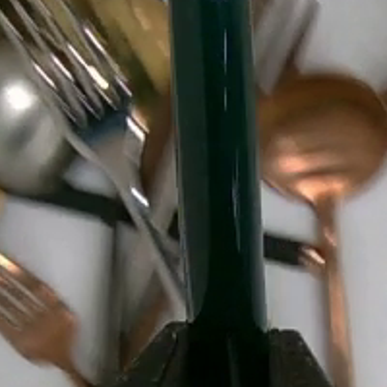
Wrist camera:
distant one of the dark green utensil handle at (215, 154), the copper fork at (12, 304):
the copper fork
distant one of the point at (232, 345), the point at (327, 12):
the point at (327, 12)
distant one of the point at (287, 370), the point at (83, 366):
the point at (83, 366)
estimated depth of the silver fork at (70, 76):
27 cm
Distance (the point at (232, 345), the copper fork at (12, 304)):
18 cm
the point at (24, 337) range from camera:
29 cm
